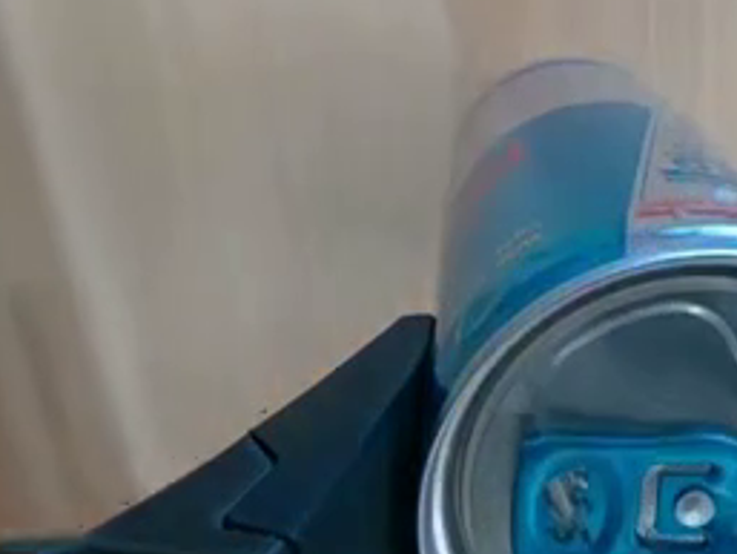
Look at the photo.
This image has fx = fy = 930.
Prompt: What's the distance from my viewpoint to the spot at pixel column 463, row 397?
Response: From the viewpoint of this photo, the spot at pixel column 463, row 397 is 7.9cm away.

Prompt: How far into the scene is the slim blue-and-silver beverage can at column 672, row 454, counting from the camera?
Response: The depth of the slim blue-and-silver beverage can at column 672, row 454 is 7.5cm.

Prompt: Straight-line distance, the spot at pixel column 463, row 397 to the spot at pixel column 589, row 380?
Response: The spot at pixel column 589, row 380 lies at a distance from the spot at pixel column 463, row 397 of about 1.1cm.

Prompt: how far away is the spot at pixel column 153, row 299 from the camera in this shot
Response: The z-distance from the camera to the spot at pixel column 153, row 299 is 23.3cm.

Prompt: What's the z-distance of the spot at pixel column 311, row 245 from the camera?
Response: Along the camera's viewing axis, the spot at pixel column 311, row 245 is 22.9cm out.

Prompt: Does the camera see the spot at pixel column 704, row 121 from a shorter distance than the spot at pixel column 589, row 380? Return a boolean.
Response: false

